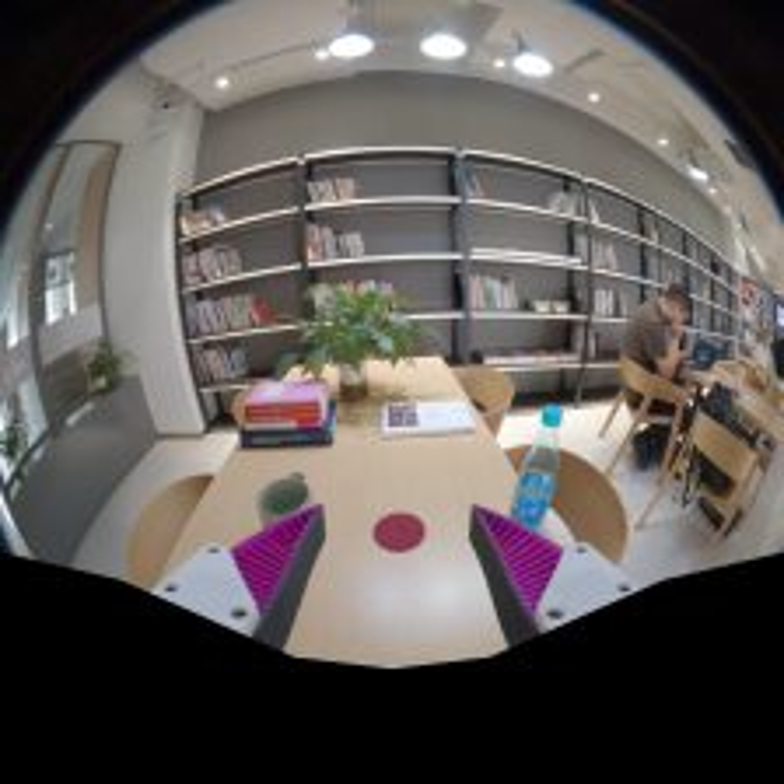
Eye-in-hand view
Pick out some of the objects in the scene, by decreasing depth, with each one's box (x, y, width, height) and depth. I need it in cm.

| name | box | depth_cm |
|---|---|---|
| black metal bookshelf | [175, 147, 567, 273] | 204.8 |
| wooden chair | [452, 364, 62, 70] | 125.1 |
| wooden chair | [598, 357, 92, 123] | 119.5 |
| green potted plant | [273, 287, 171, 115] | 85.6 |
| white booklet | [382, 399, 94, 39] | 82.5 |
| dark blue book | [238, 399, 98, 49] | 73.3 |
| wooden chair | [504, 444, 126, 120] | 57.1 |
| green mug | [256, 472, 56, 56] | 49.3 |
| red round coaster | [374, 514, 53, 39] | 47.5 |
| plastic water bottle | [511, 406, 53, 122] | 40.5 |

